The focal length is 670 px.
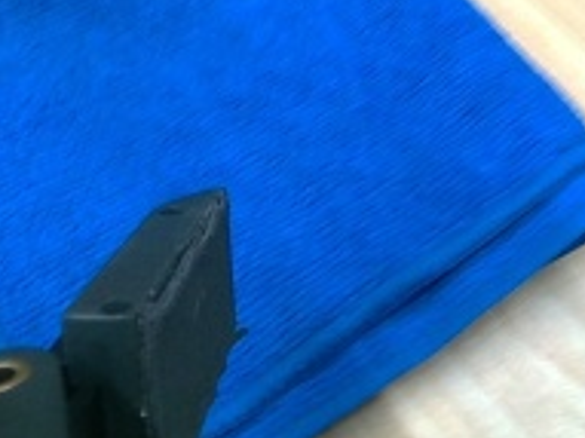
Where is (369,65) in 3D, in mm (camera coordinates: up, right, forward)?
(40, 20, 172)

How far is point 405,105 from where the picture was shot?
0.166 metres

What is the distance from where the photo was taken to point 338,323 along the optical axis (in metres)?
0.145

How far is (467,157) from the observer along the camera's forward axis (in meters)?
0.156

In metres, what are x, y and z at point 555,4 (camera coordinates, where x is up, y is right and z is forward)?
(0.072, 0.089, 0.212)

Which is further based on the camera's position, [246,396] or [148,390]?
[246,396]

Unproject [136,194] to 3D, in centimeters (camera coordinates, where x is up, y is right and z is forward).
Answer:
(0.6, -3.6, 16.1)

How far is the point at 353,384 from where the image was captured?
0.471 feet

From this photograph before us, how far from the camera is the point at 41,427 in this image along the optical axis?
6.0cm

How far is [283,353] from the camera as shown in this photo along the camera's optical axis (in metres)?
0.143

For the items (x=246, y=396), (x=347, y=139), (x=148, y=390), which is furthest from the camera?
(x=347, y=139)

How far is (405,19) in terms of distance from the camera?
0.581ft

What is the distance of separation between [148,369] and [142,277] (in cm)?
1.1

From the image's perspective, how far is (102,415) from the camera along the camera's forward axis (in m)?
0.071

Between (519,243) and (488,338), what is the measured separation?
0.083 ft

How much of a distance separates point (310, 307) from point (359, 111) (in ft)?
0.171

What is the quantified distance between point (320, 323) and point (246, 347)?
0.016m

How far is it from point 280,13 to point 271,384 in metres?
0.099

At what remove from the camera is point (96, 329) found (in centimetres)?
6.8

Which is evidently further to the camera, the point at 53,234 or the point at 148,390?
the point at 53,234

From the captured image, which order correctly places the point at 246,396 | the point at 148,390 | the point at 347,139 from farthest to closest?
1. the point at 347,139
2. the point at 246,396
3. the point at 148,390

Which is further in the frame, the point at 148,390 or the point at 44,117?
the point at 44,117

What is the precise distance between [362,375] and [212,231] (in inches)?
2.72
